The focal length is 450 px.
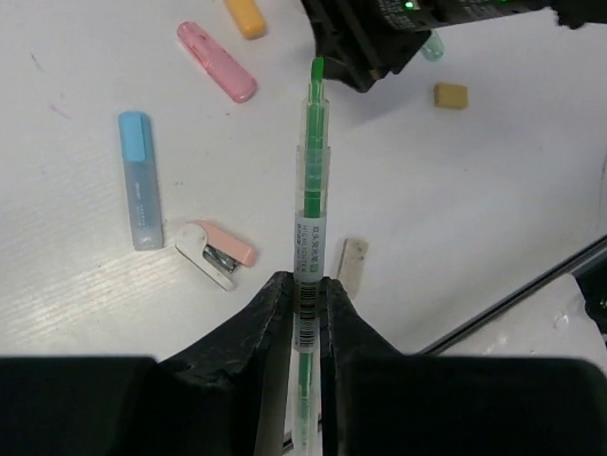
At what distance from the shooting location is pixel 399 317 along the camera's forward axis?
1.395ft

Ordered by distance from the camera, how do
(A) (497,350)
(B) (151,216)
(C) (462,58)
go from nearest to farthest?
(B) (151,216)
(A) (497,350)
(C) (462,58)

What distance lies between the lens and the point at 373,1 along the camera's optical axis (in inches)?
11.03

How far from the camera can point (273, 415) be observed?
0.105 m

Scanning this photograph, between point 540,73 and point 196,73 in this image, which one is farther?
point 540,73

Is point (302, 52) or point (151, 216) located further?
point (302, 52)

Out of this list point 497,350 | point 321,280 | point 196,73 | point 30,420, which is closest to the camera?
point 30,420

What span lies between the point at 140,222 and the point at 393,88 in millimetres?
274

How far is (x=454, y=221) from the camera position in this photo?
449mm

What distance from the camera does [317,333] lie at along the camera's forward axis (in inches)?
5.71

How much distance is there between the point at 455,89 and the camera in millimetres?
455

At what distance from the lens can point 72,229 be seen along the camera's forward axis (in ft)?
1.223

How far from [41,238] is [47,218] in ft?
0.053

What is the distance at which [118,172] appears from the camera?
38.6 centimetres

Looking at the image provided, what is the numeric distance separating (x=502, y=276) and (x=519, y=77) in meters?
0.222

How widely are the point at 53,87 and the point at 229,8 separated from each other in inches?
6.58

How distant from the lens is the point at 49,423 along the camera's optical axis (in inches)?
1.23

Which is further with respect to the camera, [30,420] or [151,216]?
[151,216]

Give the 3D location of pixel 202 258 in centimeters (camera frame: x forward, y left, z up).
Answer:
(36.8, 8.1, -2.5)

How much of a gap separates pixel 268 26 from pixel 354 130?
0.420 ft

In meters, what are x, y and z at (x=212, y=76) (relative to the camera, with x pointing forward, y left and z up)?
(0.408, 0.082, 0.136)

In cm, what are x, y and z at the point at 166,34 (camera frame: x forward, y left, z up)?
(40.9, 12.2, 17.3)

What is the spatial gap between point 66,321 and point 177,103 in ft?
0.671
